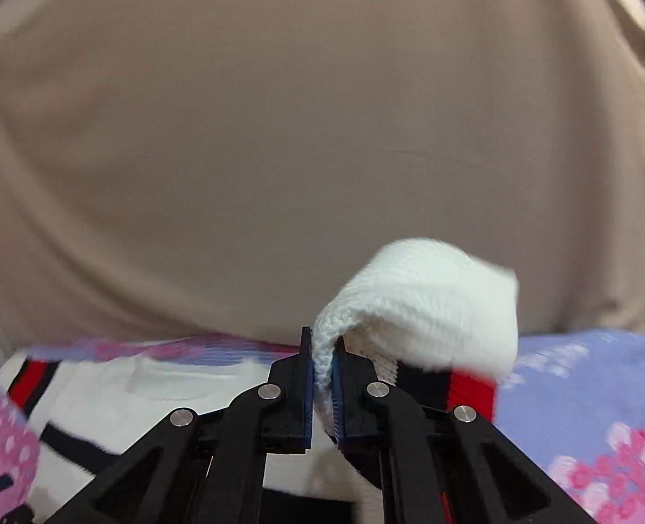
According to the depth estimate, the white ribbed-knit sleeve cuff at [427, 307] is 10.0 cm from the camera.
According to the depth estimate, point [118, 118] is 18.4 cm from the camera.
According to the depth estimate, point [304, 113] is 19.4 cm from the camera.
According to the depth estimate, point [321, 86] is 18.3 cm from the camera.
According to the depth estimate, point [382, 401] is 6.9 cm from the camera.
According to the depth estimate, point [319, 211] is 23.4 cm from the camera.
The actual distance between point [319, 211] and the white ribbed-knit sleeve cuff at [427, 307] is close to 15.2 cm.
